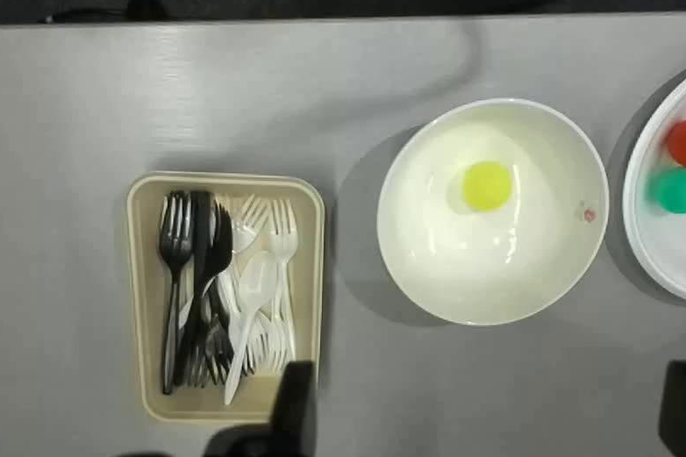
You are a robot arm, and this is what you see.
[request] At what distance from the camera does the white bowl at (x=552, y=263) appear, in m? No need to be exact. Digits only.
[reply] 0.54
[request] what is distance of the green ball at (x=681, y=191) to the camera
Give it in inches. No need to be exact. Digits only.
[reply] 21
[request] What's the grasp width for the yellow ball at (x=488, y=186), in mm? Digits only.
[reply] 42
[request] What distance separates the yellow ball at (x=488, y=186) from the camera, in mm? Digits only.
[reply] 520
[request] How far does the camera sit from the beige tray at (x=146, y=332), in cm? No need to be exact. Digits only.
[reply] 54
